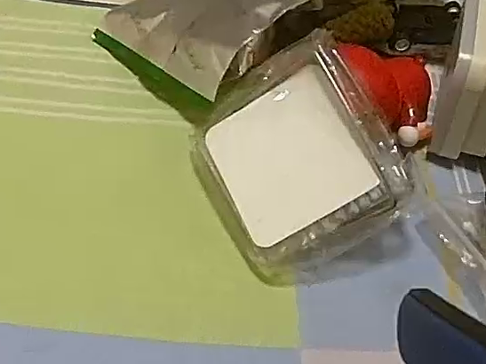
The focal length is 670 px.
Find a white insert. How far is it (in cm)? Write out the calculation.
Pixel: (288, 159)
Endpoints: (228, 192), (351, 121)
Span in pixels = √((351 − 228)² + (192 − 121)²) = 142 px
Actual span ≈ 5.5 cm
Depth = focal length × actual span / span in pixels = 670 × 5.5 / 142 = 26.0 cm
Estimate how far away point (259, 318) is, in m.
0.24
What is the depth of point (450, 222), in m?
0.28
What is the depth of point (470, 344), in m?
0.11
